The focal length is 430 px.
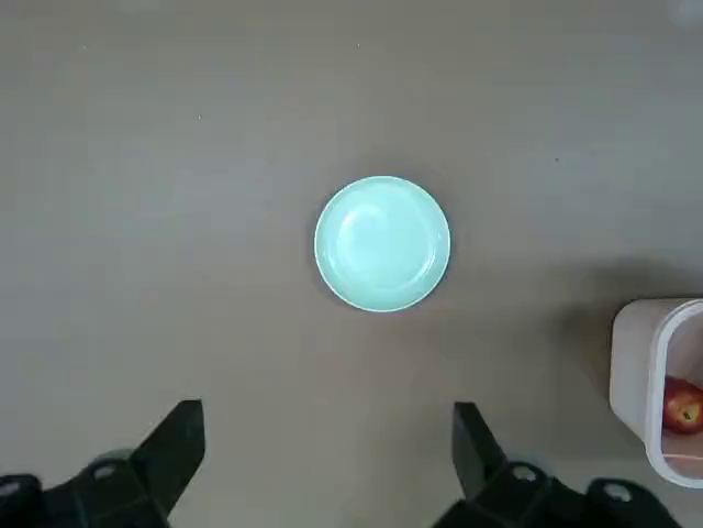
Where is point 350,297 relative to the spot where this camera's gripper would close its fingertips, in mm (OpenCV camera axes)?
(5, -9, 488)

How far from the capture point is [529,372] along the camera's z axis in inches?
26.15

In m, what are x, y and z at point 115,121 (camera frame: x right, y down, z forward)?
(-0.364, -0.228, 0.648)

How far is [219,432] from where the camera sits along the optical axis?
2.272 ft

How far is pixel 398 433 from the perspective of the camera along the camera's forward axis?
2.236ft

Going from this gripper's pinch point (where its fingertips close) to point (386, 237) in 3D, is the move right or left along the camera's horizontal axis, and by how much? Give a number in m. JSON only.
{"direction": "right", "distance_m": 0.057}

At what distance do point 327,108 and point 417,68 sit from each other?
145mm

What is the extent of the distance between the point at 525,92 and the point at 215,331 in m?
0.595

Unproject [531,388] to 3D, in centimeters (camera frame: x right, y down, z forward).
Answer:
(27.9, 18.6, 66.7)

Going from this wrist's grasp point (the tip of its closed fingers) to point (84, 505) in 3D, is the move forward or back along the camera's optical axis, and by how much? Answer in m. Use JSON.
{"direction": "back", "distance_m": 0.069}

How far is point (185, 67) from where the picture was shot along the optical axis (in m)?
0.636

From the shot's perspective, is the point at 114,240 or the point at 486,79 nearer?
the point at 486,79

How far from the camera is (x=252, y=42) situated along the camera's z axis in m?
0.630

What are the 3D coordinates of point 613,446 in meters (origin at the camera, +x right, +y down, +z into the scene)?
(0.414, 0.280, 0.671)

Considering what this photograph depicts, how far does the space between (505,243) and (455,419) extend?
0.556 metres

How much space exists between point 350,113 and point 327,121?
3.6cm

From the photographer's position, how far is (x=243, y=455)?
2.280 ft

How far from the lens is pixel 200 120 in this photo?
0.644m

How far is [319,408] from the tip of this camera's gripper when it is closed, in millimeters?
555

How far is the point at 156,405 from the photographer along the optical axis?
691 mm

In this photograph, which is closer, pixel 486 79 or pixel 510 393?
pixel 486 79

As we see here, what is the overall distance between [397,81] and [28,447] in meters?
0.839

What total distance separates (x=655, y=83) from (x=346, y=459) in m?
0.738

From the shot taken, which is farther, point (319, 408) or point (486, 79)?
point (319, 408)

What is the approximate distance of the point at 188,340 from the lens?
2.225 feet
